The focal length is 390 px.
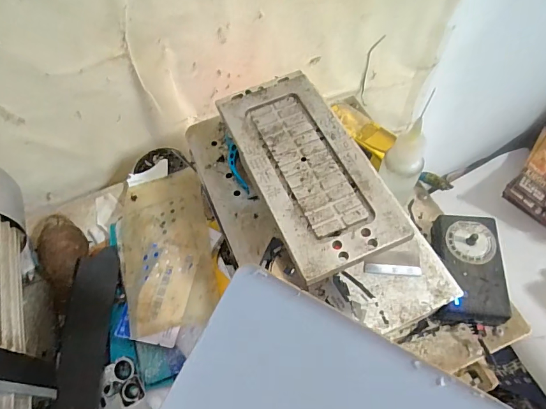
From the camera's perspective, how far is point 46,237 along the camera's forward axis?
0.36 metres

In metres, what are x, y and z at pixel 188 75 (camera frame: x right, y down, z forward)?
(-0.094, -0.144, 0.433)

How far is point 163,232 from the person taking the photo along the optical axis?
365 mm

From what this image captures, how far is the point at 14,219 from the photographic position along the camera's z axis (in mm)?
326

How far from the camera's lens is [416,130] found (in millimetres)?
306

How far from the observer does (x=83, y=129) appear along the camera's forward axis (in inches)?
17.18

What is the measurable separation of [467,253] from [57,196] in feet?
1.56

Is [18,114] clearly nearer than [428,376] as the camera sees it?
No

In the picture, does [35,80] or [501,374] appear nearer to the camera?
[35,80]

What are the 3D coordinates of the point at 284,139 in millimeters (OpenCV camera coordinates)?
(9, -48, 282)

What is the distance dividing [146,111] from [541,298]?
0.81 meters

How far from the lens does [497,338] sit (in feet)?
1.06

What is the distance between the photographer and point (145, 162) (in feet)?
1.43

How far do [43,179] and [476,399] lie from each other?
491 millimetres

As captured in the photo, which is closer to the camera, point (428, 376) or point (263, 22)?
point (428, 376)

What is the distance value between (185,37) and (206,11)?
0.03 meters

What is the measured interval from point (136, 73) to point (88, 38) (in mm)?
57

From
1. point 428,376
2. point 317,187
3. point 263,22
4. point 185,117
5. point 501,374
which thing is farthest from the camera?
point 501,374

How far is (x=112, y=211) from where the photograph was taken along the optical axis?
41.5 centimetres

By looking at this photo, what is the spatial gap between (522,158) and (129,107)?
835 millimetres

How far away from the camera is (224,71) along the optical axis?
448 millimetres

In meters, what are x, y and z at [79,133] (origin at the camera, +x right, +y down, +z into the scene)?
(-0.219, -0.080, 0.438)

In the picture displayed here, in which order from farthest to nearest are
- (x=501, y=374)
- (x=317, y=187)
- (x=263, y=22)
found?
(x=501, y=374)
(x=263, y=22)
(x=317, y=187)
